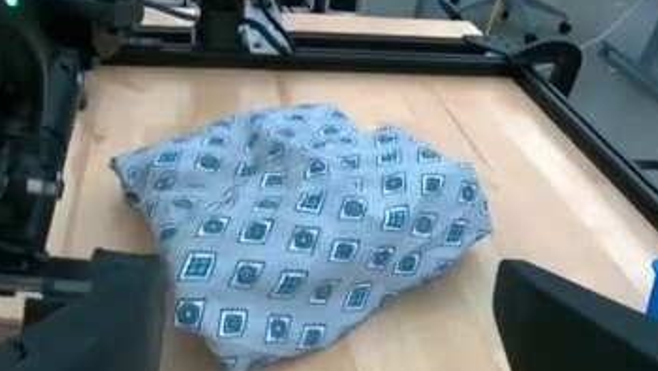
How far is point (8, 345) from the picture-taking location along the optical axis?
68 mm

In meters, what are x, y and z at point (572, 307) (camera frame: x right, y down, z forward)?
(0.033, 0.017, 0.086)

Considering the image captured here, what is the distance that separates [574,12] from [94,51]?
3889 millimetres

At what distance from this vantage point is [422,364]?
398 millimetres

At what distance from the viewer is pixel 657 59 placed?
10.243 feet

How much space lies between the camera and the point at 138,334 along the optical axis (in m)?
0.087

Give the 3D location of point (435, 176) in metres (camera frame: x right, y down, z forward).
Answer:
(0.074, -0.007, 0.440)

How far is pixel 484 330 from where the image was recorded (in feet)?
1.412

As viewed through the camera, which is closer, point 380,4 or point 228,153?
point 228,153

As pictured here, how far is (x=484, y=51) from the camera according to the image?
2.667ft

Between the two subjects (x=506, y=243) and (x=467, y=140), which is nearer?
(x=506, y=243)

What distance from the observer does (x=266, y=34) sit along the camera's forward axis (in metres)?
0.728

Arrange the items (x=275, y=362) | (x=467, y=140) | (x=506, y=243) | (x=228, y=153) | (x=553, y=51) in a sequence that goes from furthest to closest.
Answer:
(x=553, y=51)
(x=467, y=140)
(x=506, y=243)
(x=228, y=153)
(x=275, y=362)

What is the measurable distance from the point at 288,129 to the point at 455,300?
0.184m

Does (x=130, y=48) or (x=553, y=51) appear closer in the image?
(x=130, y=48)

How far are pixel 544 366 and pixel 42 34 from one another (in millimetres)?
271

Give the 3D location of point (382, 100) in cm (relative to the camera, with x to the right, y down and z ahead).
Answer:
(5.8, -9.6, 69.4)

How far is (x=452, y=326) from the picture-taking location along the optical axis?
42.9 cm

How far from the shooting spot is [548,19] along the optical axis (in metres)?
3.571

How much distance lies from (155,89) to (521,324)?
0.601 metres

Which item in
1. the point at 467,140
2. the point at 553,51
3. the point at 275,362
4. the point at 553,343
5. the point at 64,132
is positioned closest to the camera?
the point at 553,343

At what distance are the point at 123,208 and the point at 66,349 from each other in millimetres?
430

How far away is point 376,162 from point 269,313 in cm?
14.7
